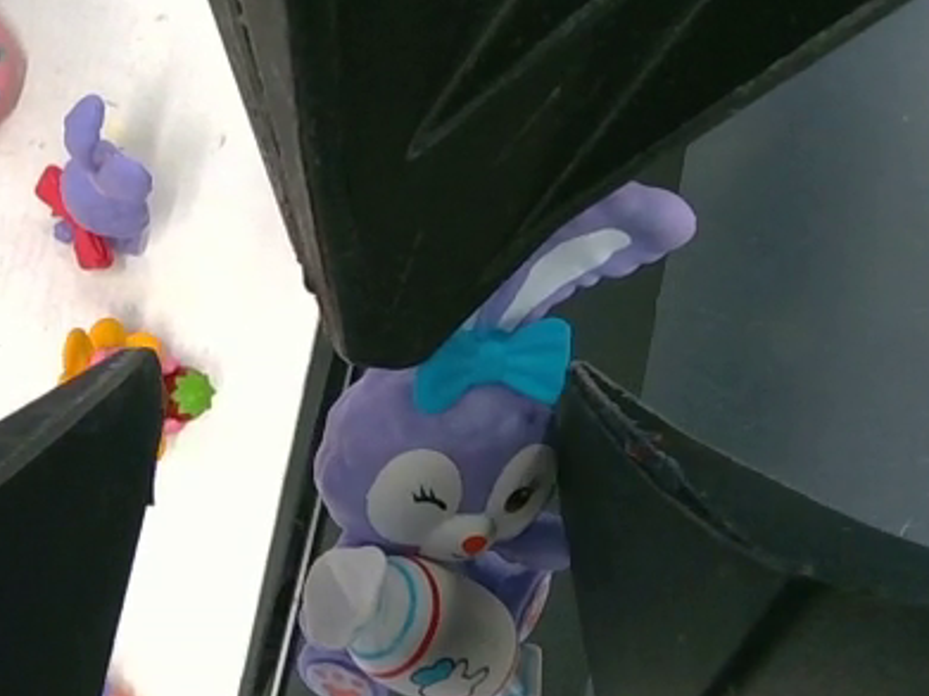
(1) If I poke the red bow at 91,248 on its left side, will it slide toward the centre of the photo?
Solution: yes
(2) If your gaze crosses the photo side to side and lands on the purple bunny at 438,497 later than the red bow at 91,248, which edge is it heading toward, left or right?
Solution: right
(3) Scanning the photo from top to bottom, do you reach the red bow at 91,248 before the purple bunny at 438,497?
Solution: yes
